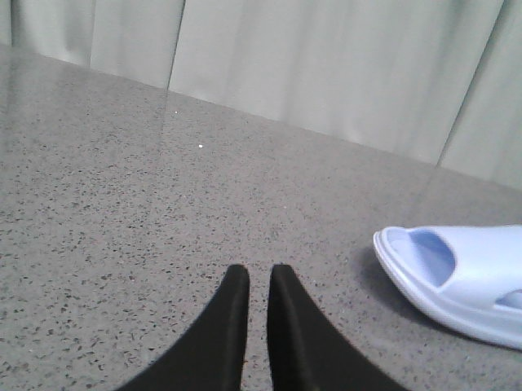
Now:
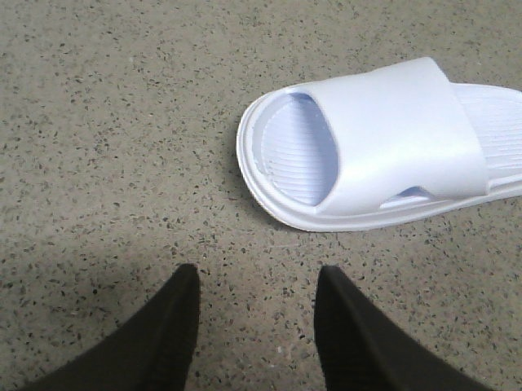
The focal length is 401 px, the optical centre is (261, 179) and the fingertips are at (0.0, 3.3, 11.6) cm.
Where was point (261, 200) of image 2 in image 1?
[394, 270]
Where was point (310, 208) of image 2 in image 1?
[433, 286]
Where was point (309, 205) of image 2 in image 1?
[432, 285]
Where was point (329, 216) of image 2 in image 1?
[449, 299]
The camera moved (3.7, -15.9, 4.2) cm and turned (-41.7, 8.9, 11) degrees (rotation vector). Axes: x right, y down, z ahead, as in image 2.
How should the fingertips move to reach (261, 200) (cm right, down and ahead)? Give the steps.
Same point in image 1: (394, 270)
Lens distortion: small
With the camera's turn undone = (394, 270) rotated by (41.7, -8.9, -11) degrees = (323, -64)
Parallax in y = -64 - 200 = -264 px
Pixels from centre = -64 - 179 = -243 px
Depth = (focal length * move down - pixels from centre * move ahead) / parallax = (401 * (-15.9) - (-243) * 4.2) / (-264) = (-6375.9 - (-1020.6)) / (-264) = -5355.3 / (-264) = 20.3 cm
Right of the camera = (x - centre x) * depth / focal length = (261 - 261) * 20.3 / 401 = 0.0 cm
Down from the camera = (y - centre y) * depth / focal length = (200 - 179) * 20.3 / 401 = 1.1 cm
From the fingertips = (right, down, depth) - fingertips = (0.0, 1.1, 20.3) - (0.0, 3.3, 11.6) = (0.0, -2.2, 8.7) cm
Between the fingers? no
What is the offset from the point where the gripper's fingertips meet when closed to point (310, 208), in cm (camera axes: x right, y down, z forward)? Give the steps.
Same point in image 1: (433, 286)
Lens distortion: small
With the camera's turn undone = (433, 286) rotated by (41.7, -8.9, -11) degrees = (363, -52)
Parallax in y = -52 - 208 = -260 px
Pixels from centre = -52 - 179 = -231 px
Depth = (focal length * move down - pixels from centre * move ahead) / parallax = (401 * (-15.9) - (-231) * 4.2) / (-260) = (-6375.9 - (-970.2)) / (-260) = -5405.7 / (-260) = 20.8 cm
Right of the camera = (x - centre x) * depth / focal length = (310 - 261) * 20.8 / 401 = 2.5 cm
Down from the camera = (y - centre y) * depth / focal length = (208 - 179) * 20.8 / 401 = 1.5 cm
From the fingertips = (right, down, depth) - fingertips = (2.5, 1.5, 20.8) - (0.0, 3.3, 11.6) = (2.5, -1.8, 9.2) cm
Between the fingers? no
